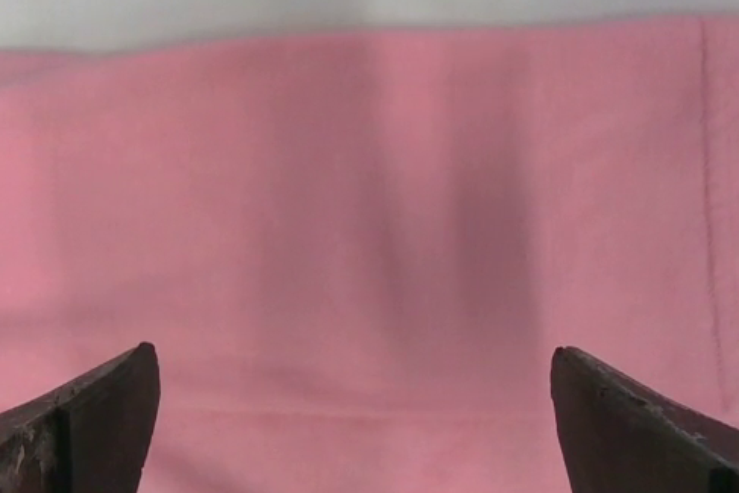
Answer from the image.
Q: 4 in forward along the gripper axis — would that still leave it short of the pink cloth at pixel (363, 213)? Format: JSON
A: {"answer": false}
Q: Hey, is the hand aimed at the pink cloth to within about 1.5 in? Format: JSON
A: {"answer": true}
